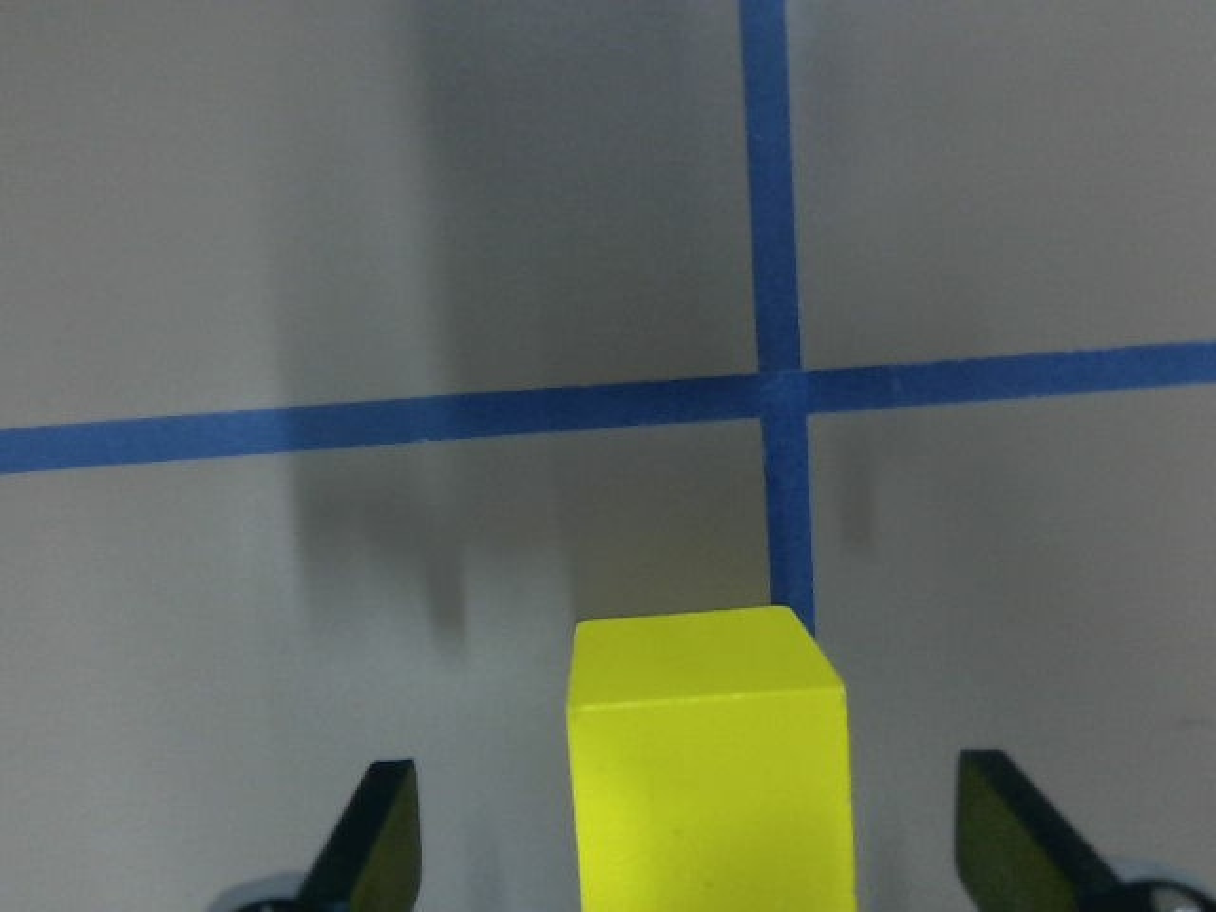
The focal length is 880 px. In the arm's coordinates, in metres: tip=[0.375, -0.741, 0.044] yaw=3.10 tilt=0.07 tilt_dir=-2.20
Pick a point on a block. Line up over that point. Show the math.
Block: pixel (707, 721)
Where the gripper would land: (681, 775)
Error right in the picture: about 0.004 m
Error up in the picture: about 0.011 m
Picture right, in the arm's axes = (cos(yaw), sin(yaw)) = (cos(3.10), sin(3.10)) = (-0.999, 0.042)
Picture up, in the arm's axes = (-sin(yaw), cos(yaw)) = (-0.042, -0.999)
Move = error right * picture right + error up * picture up = 0.004 * (-0.999, 0.042) + 0.011 * (-0.042, -0.999) = (-0.004, -0.011) m
Goal = tip + move = (0.375, -0.741) + (-0.004, -0.011) = (0.371, -0.752) m
Distance to move = sqrt((-0.004)^2 + (-0.011)^2) = 0.012 m
Lined up before moving (within 0.02 m)? 0.012 < 0.02, so yes
